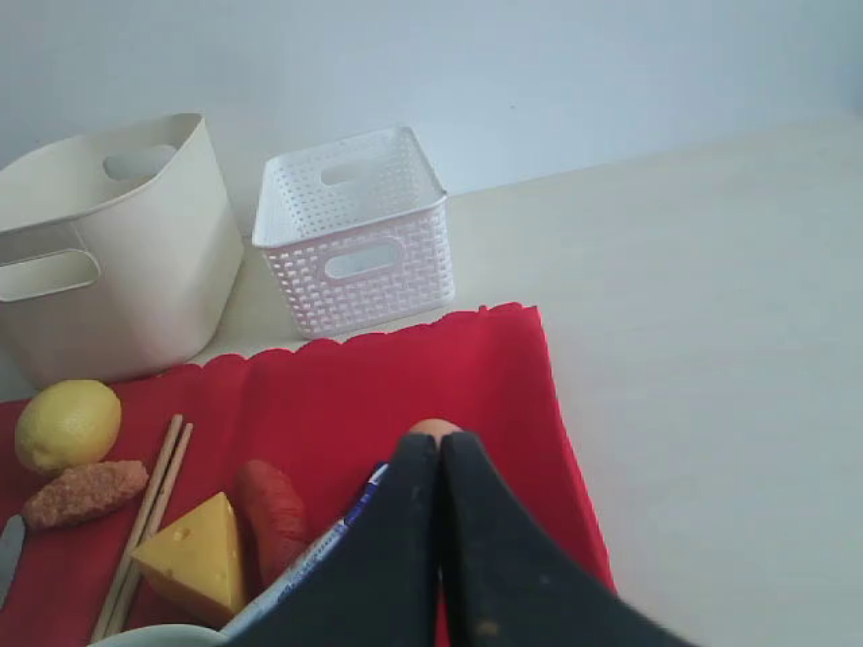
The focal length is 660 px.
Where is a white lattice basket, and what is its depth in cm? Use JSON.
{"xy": [352, 239], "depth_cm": 46.9}
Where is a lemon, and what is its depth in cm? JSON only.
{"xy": [68, 427], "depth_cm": 40.9}
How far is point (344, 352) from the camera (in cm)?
48.2
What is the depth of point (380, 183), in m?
0.660
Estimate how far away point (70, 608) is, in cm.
34.3
